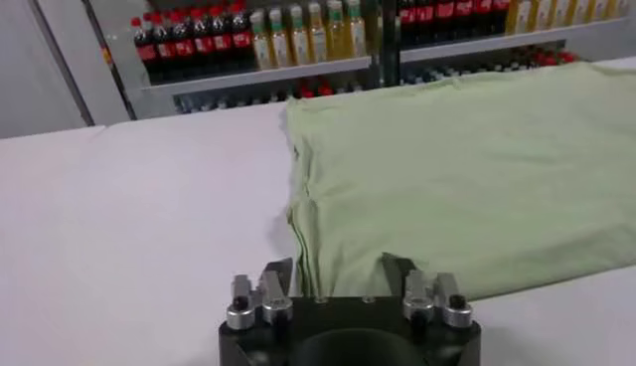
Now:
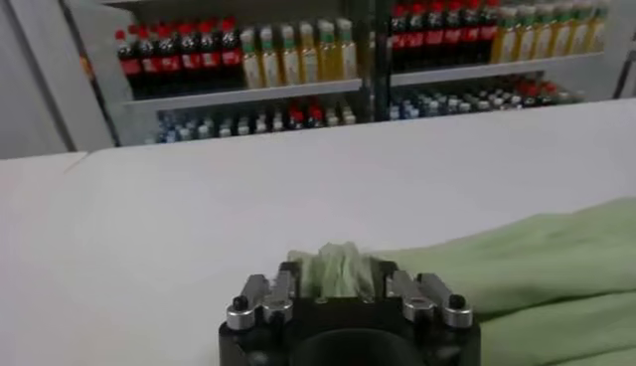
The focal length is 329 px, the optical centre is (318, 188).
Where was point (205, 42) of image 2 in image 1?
[216, 25]
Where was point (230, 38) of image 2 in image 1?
[240, 20]
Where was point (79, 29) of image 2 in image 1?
[98, 17]
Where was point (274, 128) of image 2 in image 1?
hidden
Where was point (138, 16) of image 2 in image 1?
[153, 4]
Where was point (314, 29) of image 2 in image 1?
[322, 7]
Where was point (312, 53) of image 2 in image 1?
[321, 31]
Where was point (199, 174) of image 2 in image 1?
[205, 140]
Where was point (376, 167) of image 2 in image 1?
[370, 128]
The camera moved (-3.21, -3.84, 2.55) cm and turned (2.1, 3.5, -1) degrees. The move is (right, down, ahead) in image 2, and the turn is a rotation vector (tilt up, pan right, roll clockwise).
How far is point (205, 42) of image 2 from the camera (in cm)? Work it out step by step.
In image 1: (216, 25)
Lens distortion: small
Corrected for the turn = (216, 25) rotated by (-2.1, -3.5, 1) degrees = (198, 35)
Disparity in x = 198 − 205 = -7 px, too small to triangulate
Depth by eye ≈ 115.4 cm
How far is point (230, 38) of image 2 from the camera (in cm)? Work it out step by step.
In image 1: (240, 20)
Lens distortion: small
Corrected for the turn = (240, 20) rotated by (-2.1, -3.5, 1) degrees = (223, 31)
Disparity in x = 223 − 230 = -7 px, too small to triangulate
Depth by eye ≈ 115.8 cm
